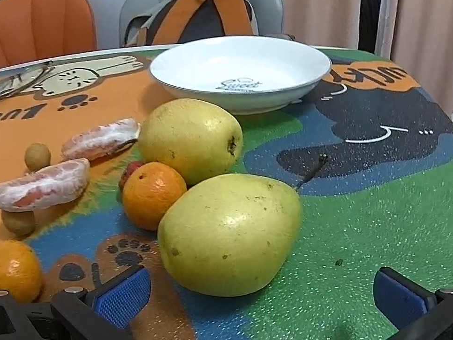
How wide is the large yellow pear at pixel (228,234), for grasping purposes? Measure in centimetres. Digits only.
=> 6.4
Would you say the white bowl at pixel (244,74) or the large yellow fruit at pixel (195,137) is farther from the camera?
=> white bowl
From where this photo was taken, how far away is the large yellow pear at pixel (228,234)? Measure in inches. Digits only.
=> 5.9
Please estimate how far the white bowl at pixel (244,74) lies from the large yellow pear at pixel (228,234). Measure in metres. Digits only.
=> 0.310
